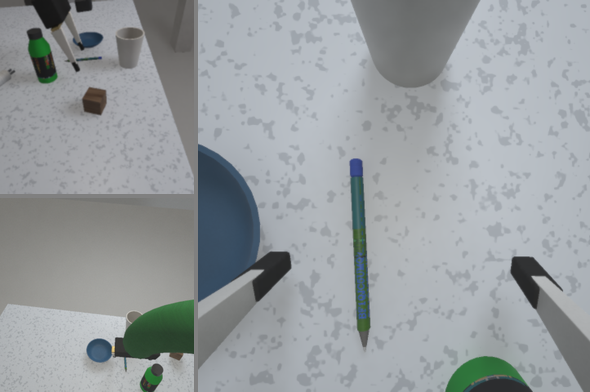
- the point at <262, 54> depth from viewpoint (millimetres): 142
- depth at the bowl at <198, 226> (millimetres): 132
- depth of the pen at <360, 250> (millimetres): 126
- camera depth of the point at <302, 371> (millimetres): 129
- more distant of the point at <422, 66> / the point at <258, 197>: point at <258, 197>
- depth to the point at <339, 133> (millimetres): 138
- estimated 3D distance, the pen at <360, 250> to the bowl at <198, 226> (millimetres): 85
